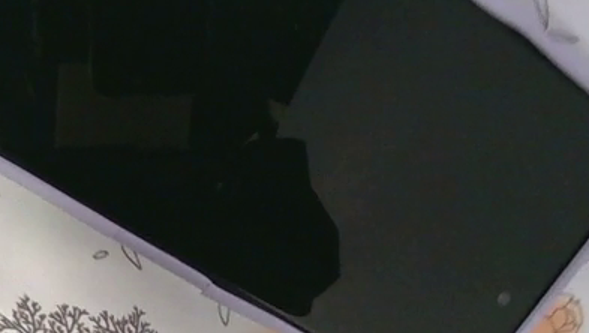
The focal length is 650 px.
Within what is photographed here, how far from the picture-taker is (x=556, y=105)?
13.4 cm

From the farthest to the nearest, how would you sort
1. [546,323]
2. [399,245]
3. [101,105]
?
[546,323] → [399,245] → [101,105]

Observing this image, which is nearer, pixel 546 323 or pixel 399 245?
pixel 399 245

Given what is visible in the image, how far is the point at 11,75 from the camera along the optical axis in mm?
107

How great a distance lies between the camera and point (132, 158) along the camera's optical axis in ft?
0.378

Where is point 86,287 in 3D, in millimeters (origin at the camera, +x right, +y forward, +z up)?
(-44, 129, -25)

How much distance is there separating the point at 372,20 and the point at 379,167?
0.027 metres

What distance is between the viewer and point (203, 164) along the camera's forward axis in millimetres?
119

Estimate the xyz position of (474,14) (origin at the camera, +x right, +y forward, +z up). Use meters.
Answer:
(0.032, 0.127, 0.028)

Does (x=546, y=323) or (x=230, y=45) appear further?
(x=546, y=323)

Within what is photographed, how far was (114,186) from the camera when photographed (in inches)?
4.53

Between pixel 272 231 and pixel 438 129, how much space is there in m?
0.037

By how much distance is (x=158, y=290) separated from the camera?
13.4 centimetres

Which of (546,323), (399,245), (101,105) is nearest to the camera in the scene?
(101,105)

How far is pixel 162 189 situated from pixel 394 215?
0.046 meters

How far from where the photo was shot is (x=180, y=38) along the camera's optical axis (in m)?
0.114

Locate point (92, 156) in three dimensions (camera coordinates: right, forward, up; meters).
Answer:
(-0.037, 0.113, 0.002)

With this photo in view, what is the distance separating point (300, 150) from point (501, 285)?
2.07 inches

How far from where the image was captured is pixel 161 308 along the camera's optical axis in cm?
13.5

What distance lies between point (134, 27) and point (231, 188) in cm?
3.4

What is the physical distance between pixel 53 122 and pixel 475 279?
0.295ft

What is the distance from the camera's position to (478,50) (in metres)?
0.128
